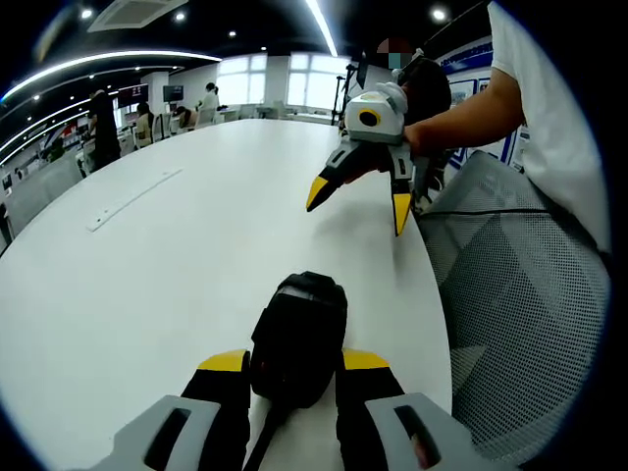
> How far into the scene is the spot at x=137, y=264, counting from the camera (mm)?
214 millimetres
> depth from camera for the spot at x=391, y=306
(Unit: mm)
207 millimetres
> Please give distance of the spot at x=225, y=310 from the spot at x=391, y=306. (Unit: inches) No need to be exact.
7 inches
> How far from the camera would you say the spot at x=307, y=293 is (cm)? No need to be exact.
10 centimetres
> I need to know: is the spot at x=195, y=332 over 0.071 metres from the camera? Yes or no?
yes
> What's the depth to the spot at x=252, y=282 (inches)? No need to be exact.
9 inches
